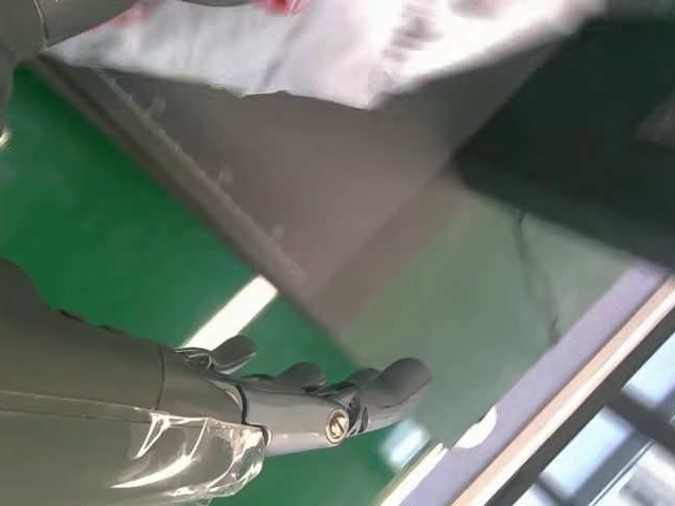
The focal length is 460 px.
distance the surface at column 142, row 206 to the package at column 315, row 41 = 10.3 centimetres
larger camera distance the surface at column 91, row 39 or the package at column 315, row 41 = the package at column 315, row 41
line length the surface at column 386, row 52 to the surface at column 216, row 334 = 16.9 centimetres
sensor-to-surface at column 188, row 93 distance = 17.6 centimetres
